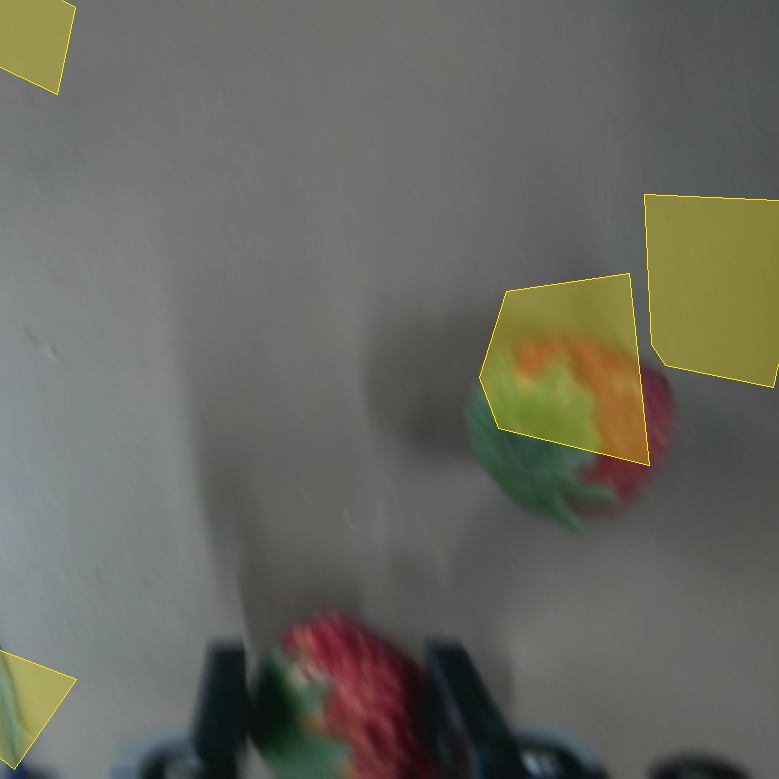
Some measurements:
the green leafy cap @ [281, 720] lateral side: Left.
